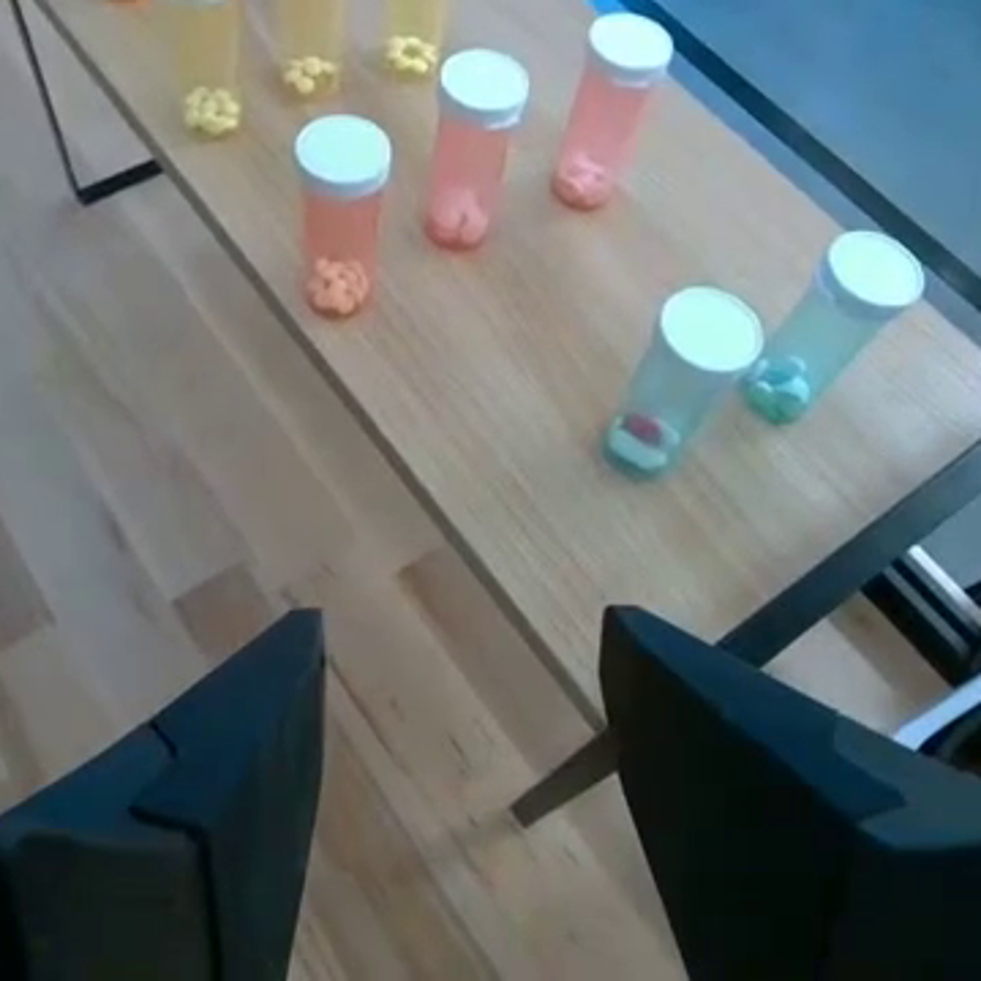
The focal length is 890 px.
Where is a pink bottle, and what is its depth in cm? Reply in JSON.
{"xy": [628, 39], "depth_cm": 27.0}
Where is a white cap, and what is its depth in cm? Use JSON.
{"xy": [480, 80], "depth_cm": 25.8}
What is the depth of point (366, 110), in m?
0.340
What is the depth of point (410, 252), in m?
0.307
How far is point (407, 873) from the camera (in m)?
0.353
